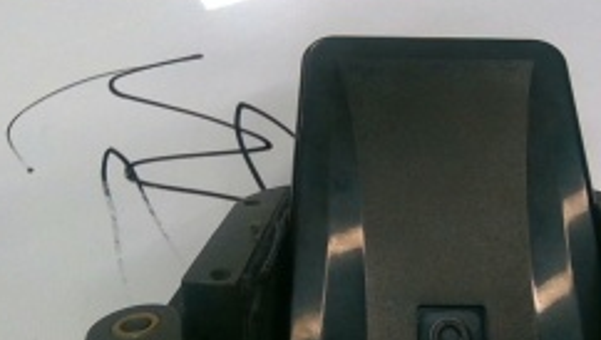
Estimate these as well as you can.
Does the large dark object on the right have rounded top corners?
Yes, it does.

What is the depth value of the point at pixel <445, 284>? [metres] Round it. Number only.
0.08

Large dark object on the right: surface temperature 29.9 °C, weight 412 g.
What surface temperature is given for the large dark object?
29.9 °C

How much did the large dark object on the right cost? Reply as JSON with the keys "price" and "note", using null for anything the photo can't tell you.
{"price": null, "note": "The photo can't tell what it cost."}

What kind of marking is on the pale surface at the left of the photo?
It is a thin, dark, looping and zigzag scribble with some faded streaks at the bottom.

